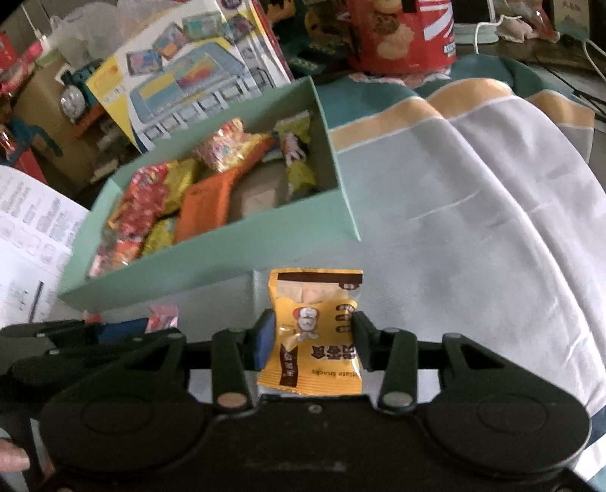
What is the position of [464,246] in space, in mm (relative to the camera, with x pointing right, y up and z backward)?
(111, 3, -188)

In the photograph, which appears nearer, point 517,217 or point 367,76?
point 517,217

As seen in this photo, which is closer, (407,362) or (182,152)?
(407,362)

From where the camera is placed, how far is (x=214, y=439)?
43 millimetres

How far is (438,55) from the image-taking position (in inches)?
12.22

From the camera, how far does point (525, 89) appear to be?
277mm

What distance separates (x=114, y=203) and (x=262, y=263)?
0.356 m

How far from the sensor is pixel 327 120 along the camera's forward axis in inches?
13.52

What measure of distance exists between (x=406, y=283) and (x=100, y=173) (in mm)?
786

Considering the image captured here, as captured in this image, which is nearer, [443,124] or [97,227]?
[443,124]

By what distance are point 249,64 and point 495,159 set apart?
0.348m

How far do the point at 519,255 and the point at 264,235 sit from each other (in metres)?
0.191

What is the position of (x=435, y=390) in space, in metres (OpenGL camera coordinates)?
(0.073, -0.084, -0.144)

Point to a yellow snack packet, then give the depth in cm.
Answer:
(314, 337), 13.4 cm

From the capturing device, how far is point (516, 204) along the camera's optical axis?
0.189 meters

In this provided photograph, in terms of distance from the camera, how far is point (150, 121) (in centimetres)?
39.0

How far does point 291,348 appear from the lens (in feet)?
0.444

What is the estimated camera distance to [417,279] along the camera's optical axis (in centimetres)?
18.8
